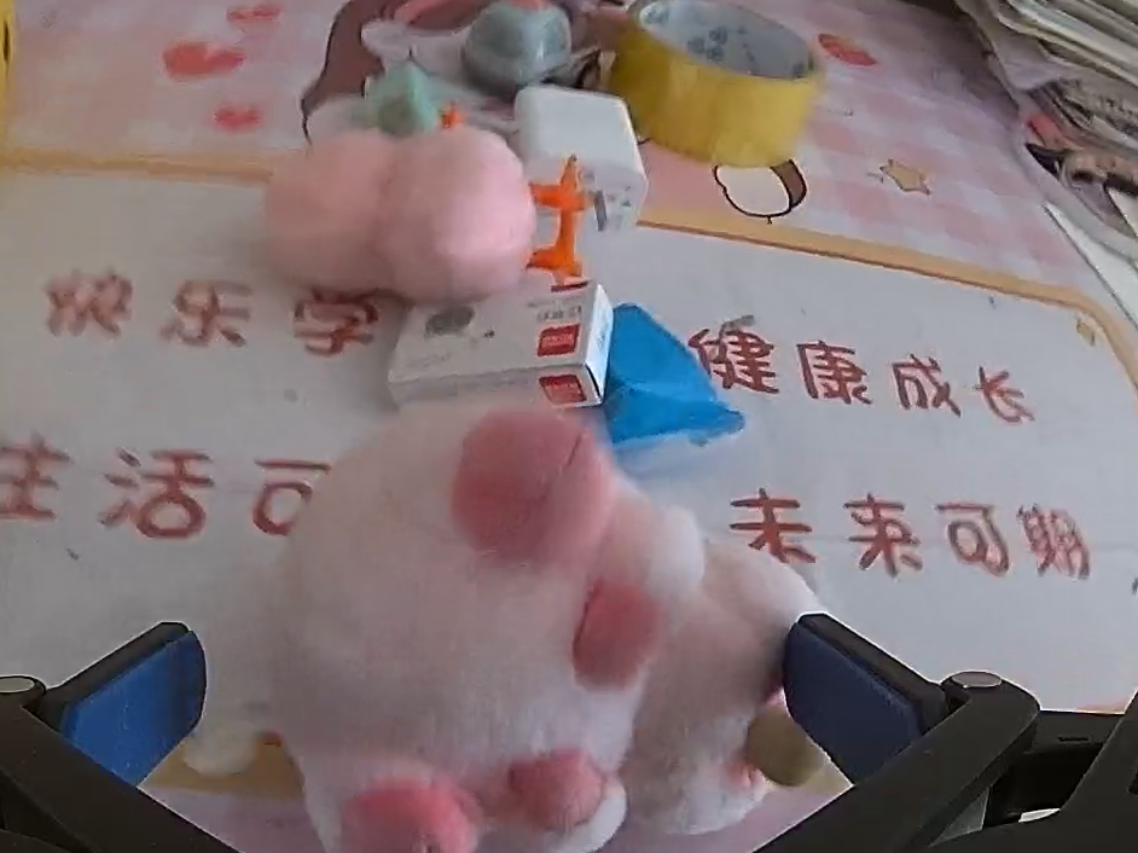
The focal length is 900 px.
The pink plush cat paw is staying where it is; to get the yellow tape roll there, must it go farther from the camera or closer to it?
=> closer
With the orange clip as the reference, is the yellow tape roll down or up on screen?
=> up
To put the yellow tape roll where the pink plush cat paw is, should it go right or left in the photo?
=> left
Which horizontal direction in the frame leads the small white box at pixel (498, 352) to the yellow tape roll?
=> right
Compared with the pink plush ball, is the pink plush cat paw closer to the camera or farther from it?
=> closer
